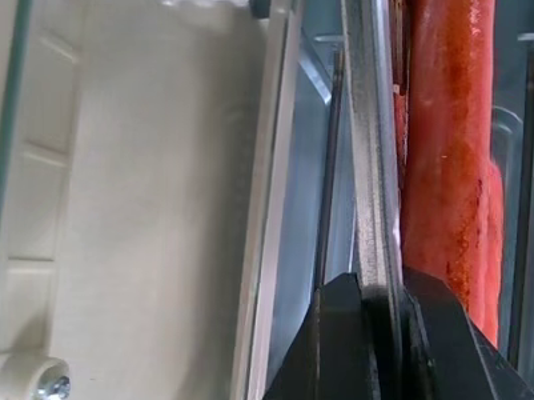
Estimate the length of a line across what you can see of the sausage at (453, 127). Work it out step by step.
Physical size ≈ 1.6 cm
Endpoints: (409, 127), (491, 127)
Apparent size = 491 − 409 = 82 px
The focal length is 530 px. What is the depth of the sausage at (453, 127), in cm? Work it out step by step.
Distance = focal length × physical size / apparent size = 530 × 1.6 / 82 = 10.3 cm
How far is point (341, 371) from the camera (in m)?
0.06
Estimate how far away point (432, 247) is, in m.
0.09
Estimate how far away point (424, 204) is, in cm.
9.6
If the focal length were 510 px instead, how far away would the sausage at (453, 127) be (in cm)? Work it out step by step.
Distance = focal length × physical size / apparent size = 510 × 1.6 / 82 = 10.0 cm
